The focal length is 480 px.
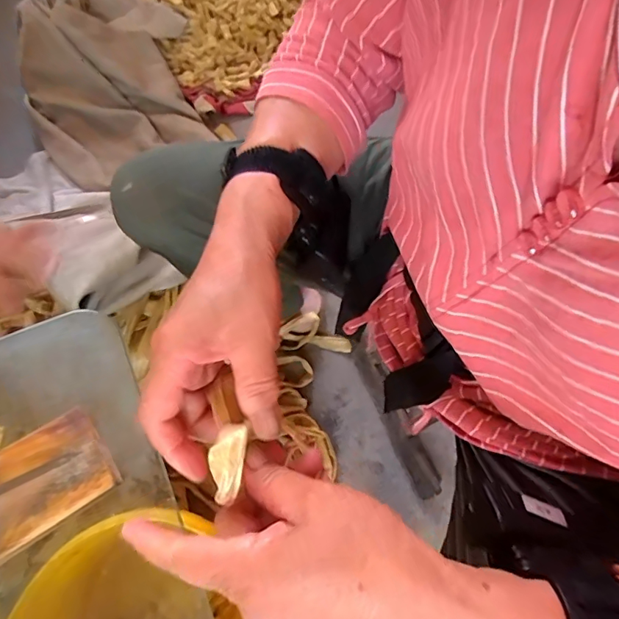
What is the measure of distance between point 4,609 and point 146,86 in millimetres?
933

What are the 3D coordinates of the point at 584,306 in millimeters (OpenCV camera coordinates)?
(116, -2, 209)

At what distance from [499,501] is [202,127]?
926 mm

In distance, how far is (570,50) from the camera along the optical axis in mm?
168

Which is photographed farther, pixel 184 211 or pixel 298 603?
pixel 184 211

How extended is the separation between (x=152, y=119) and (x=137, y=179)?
2.230 ft

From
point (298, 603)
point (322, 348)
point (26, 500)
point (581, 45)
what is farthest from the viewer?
point (322, 348)

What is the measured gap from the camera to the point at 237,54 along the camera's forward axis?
109.2 centimetres

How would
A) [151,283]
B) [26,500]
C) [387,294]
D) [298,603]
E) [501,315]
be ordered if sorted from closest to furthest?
[298,603] < [501,315] < [26,500] < [387,294] < [151,283]

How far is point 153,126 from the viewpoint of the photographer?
998 millimetres

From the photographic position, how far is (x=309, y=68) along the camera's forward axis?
307mm

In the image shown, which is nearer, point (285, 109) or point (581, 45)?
point (581, 45)

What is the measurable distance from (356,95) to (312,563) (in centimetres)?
28.2

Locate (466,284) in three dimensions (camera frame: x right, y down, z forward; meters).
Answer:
(0.094, -0.016, 0.293)

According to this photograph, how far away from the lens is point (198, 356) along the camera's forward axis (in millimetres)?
250

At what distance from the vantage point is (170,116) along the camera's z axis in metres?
0.981

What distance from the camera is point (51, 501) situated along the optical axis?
0.310m

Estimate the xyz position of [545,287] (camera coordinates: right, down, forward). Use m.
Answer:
(0.110, -0.011, 0.231)

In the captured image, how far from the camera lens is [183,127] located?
0.985 m

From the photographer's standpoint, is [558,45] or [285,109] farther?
[285,109]

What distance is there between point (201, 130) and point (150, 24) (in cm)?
26.6

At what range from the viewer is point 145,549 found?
9.21 inches

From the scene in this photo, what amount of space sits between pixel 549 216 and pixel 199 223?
0.966ft
